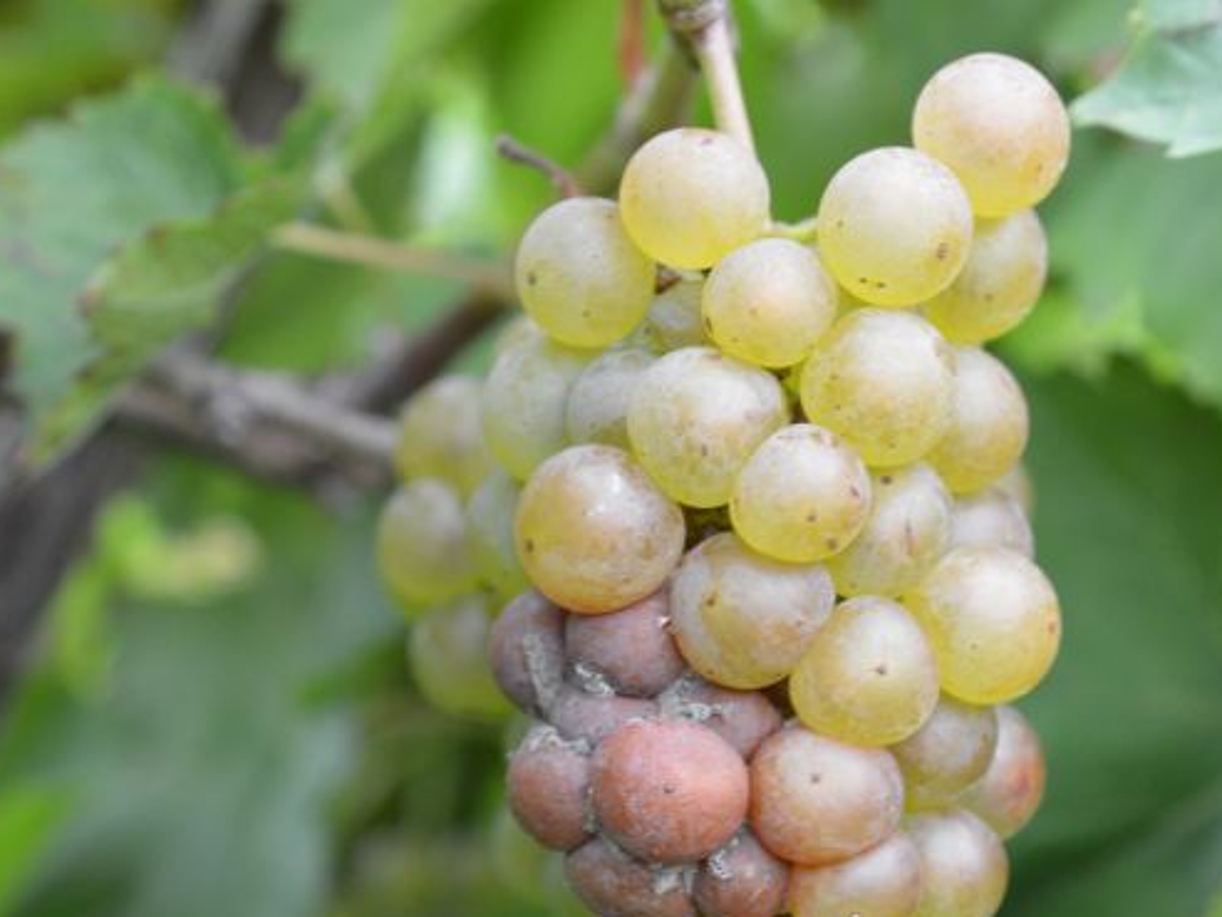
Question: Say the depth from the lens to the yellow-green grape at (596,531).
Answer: roughly 271 millimeters

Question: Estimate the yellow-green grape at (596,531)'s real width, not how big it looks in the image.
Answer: roughly 14 millimeters

